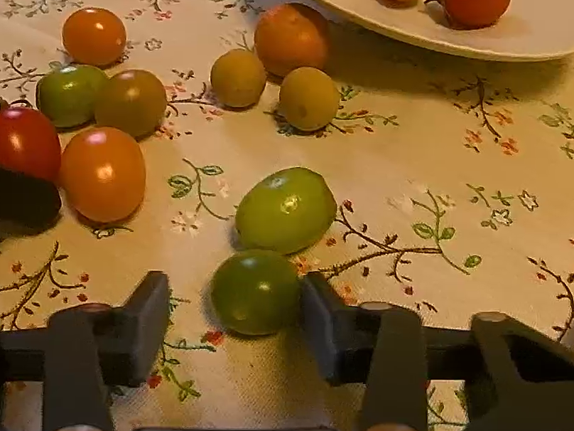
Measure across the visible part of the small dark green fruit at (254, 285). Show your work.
Physical span ~ 2.7 cm
Edge pixels: (251, 250), (259, 337)
Span in the image = sqrt((259 - 251)**2 + (337 - 250)**2) = 87 px
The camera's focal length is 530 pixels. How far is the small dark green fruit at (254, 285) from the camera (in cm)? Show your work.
Distance from the camera = focal length * physical span / span in the image = 530 * 2.7 / 87 = 16.4 cm
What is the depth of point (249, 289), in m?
0.152
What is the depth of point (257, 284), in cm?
15.2
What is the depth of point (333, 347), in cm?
9.7
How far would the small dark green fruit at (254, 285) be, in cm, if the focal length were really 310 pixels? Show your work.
Distance from the camera = focal length * physical span / span in the image = 310 * 2.7 / 87 = 9.6 cm
